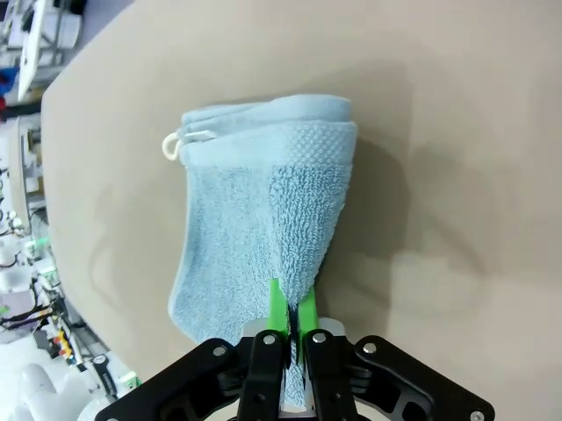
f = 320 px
### For this image, is point (368, 16) less than 35 centimeters away from the camera? (Y/N)
Y

### How much distance separates the camera from point (262, 59)? Give it in centimeters.
about 21 centimeters

### How far is it from point (262, 59) over to point (376, 173)? Give it in centimeters.
about 11 centimeters

### Is point (132, 171) at a shallower depth than point (433, 188)? (Y/N)
N

### Which sits in front relative to the camera, point (376, 173) or point (517, 127)?
point (517, 127)

### camera to point (498, 331) distance pls
Give it in centimeters.
about 14 centimeters

